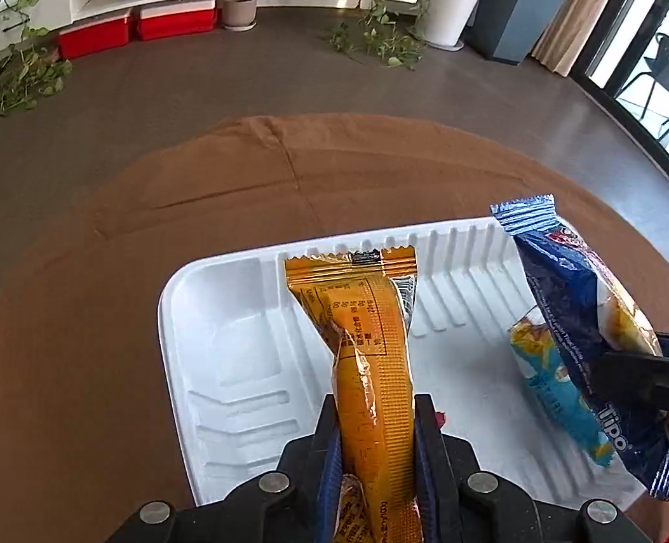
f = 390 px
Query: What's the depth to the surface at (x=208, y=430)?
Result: About 15.8 centimetres.
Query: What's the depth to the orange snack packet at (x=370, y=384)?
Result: About 10.1 centimetres.
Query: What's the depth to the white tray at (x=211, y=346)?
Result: About 20.4 centimetres.
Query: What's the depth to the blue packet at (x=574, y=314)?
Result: About 14.2 centimetres.
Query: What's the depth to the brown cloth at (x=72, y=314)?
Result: About 20.5 centimetres.
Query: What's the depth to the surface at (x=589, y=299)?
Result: About 13.5 centimetres.
